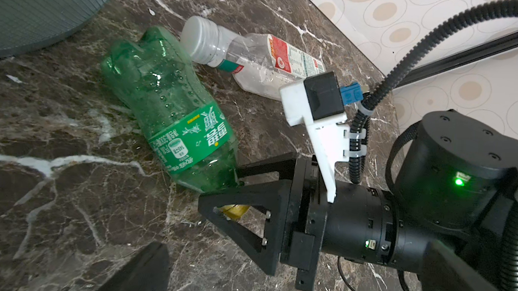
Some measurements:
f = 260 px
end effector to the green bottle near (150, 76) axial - 4.3 inches.
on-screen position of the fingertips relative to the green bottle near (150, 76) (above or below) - Below.
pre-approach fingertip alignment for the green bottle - 4.0 inches to the left and 1.1 inches up.
